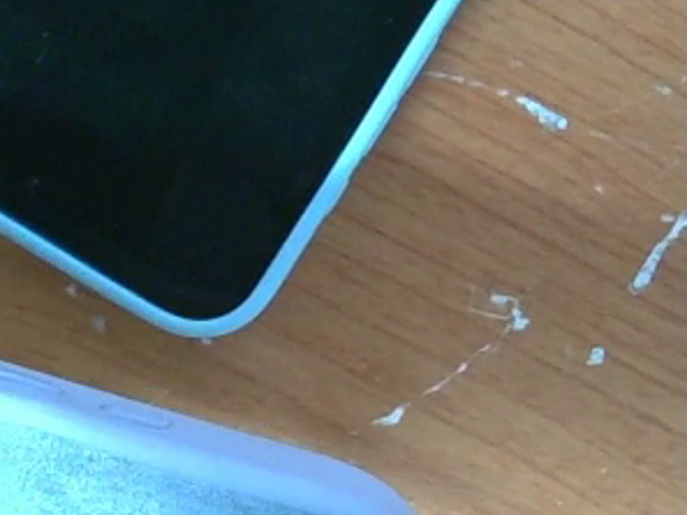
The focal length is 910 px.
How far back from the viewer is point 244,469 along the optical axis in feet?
0.342

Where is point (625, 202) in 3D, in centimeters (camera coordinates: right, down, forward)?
(5.4, -1.0, 16.8)

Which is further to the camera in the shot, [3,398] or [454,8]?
[454,8]

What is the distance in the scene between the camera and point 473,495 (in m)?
0.171

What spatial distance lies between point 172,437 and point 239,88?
70mm

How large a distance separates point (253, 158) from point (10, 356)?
0.060 metres

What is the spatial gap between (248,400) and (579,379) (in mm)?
63

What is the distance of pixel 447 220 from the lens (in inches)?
6.66

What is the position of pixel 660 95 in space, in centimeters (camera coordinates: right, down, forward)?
(6.0, -3.1, 16.8)

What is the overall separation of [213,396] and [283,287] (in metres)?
0.024

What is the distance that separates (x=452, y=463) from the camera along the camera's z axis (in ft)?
0.560

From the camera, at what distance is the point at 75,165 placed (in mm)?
158

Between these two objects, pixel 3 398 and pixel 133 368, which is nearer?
pixel 3 398

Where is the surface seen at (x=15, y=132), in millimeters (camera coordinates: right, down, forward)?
(-56, -21, 158)

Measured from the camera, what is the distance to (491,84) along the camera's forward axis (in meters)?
0.168

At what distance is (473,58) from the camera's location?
168 millimetres

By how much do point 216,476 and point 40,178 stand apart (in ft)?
0.248

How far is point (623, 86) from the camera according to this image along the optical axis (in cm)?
16.8

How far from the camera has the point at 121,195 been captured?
0.518 ft

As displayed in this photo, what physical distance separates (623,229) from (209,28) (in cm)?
8.4

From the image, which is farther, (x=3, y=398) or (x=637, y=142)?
(x=637, y=142)
